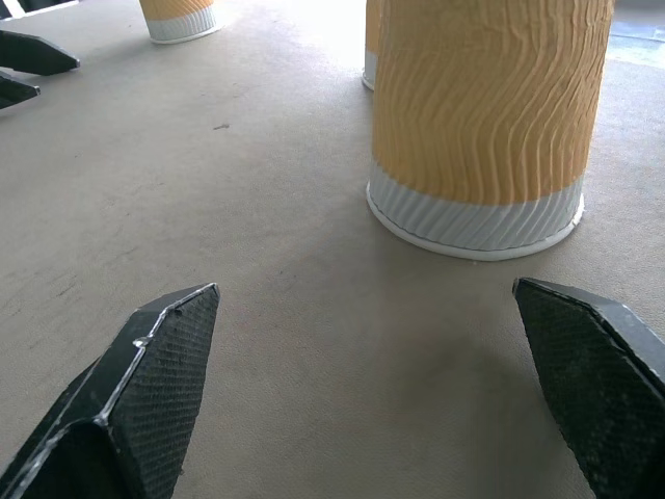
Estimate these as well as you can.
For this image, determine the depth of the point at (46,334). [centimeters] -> The depth is 12.8 centimeters.
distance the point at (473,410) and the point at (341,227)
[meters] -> Just about 0.073 meters.
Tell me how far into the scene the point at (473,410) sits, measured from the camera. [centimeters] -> Estimated at 9.3 centimeters.
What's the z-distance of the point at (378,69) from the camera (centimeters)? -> 12.4 centimeters, roughly.
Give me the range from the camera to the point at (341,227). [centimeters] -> About 14.4 centimeters.
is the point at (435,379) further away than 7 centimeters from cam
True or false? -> true
